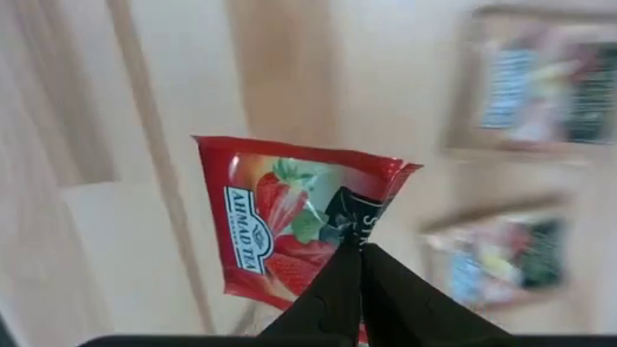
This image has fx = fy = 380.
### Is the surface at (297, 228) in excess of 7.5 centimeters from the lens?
Yes

